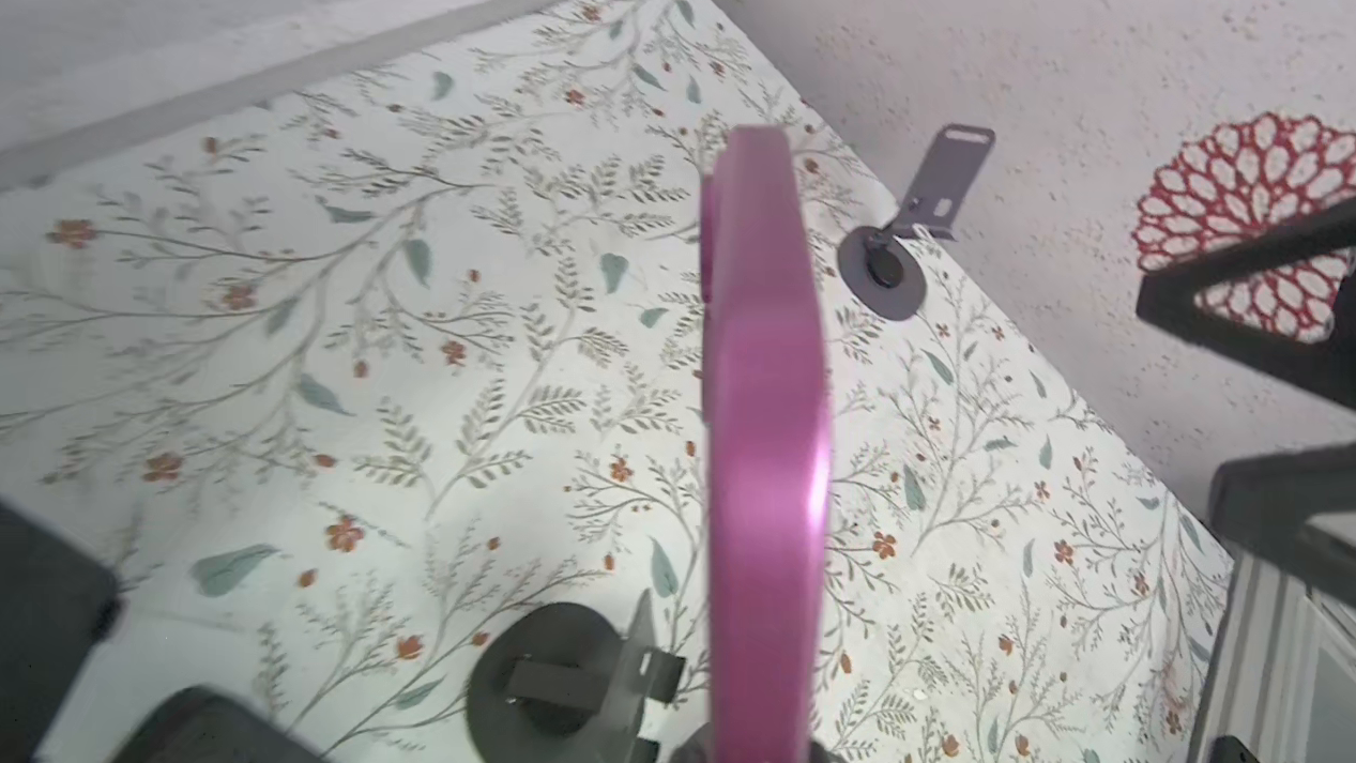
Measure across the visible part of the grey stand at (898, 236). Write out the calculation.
Physical size ≈ 14.4 cm
Edges: (866, 304), (952, 124)
Size in the image = √((952 − 866)² + (304 − 124)²) = 199 px
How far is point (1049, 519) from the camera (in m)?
0.55
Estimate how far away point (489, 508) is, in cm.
38.3
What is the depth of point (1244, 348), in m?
0.22
